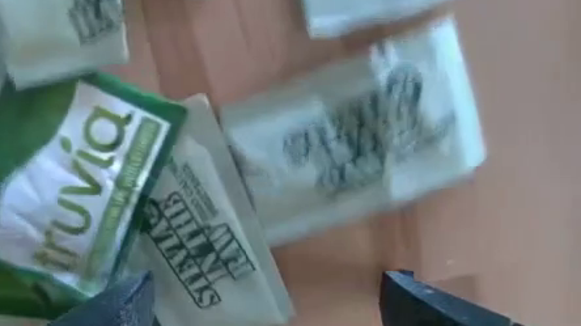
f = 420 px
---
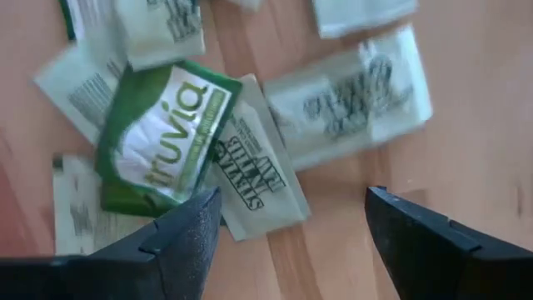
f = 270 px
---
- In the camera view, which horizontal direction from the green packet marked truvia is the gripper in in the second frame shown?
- right
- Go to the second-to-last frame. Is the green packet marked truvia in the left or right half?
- left
